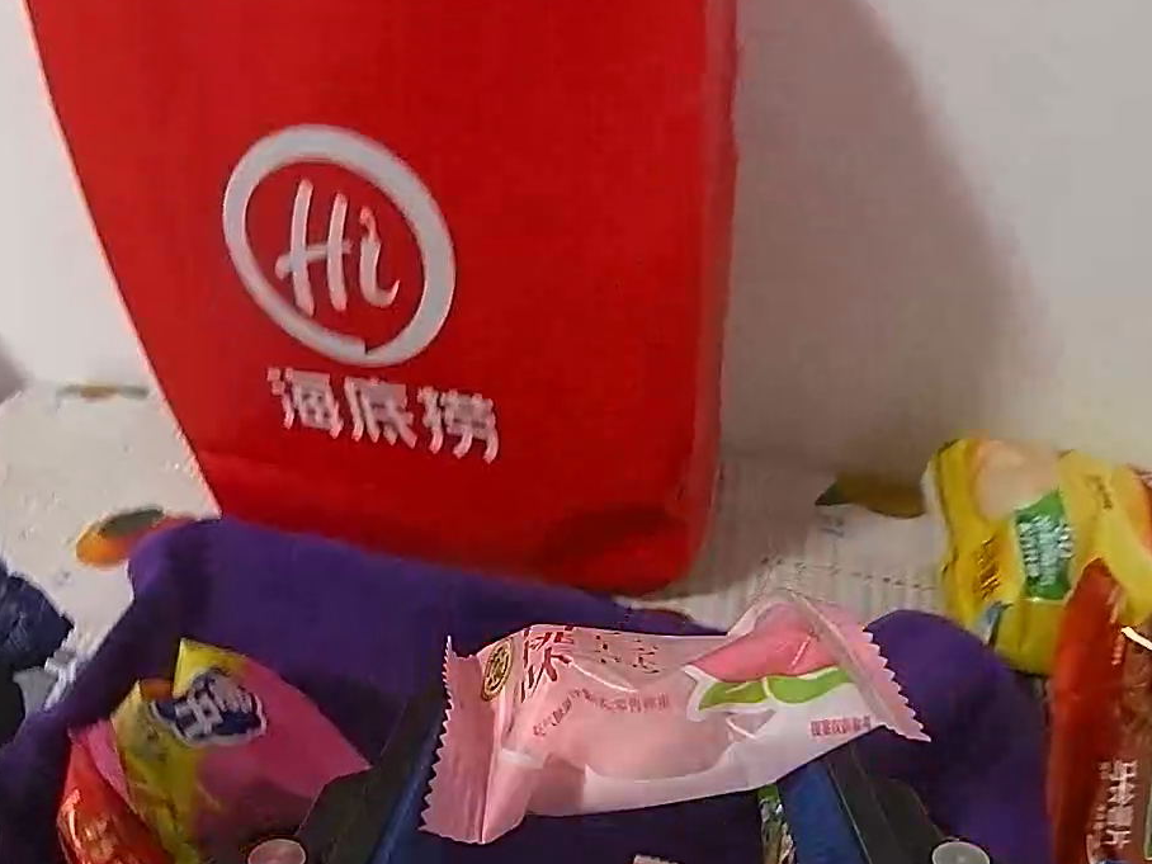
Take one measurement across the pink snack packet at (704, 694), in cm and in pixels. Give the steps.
Actual size ≈ 6.4 cm
Edges: (440, 747), (883, 659)
Size in pixels = √((883 − 440)² + (747 − 659)²) = 452 px
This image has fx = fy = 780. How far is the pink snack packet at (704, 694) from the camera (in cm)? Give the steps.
Distance from the camera = focal length × actual size ÷ size in pixels = 780 × 6.4 ÷ 452 = 11.0 cm
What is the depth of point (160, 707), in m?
0.196
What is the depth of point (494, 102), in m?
0.178
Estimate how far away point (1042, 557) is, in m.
0.265
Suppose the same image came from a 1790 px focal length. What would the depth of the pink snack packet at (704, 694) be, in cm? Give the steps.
Distance from the camera = focal length × actual size ÷ size in pixels = 1790 × 6.4 ÷ 452 = 25.3 cm
